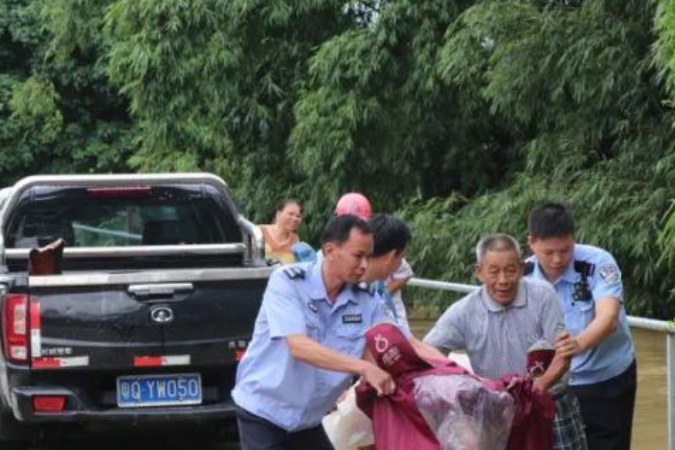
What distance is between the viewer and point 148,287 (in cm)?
1110

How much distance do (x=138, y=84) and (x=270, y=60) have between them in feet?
5.89

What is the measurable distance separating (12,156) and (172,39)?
16.6 m

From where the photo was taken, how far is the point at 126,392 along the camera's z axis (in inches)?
439

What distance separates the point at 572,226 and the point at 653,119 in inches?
496

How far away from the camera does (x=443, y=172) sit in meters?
24.3

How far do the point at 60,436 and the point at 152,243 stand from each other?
5.67 ft

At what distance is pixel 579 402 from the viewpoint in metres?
8.17

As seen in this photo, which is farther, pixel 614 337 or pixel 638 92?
pixel 638 92

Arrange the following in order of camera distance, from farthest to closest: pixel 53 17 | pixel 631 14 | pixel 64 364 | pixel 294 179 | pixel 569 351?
pixel 53 17 > pixel 294 179 > pixel 631 14 > pixel 64 364 > pixel 569 351

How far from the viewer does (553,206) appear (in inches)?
315

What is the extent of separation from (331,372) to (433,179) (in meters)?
17.1

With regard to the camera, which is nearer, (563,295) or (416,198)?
(563,295)

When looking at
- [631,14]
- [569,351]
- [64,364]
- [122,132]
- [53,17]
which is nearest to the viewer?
[569,351]

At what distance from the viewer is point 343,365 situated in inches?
279

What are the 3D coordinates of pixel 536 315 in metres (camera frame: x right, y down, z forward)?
(0.81, 0.37, 7.72)

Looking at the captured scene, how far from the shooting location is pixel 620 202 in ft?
63.9

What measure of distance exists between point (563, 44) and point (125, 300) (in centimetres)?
974

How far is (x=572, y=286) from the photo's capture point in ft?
26.6

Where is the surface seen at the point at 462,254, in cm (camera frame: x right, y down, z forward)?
(139, 33, 2094)

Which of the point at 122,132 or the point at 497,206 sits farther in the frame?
the point at 122,132

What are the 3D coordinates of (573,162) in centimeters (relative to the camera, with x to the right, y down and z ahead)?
(257, -68, 2063)

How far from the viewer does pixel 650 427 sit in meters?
12.8
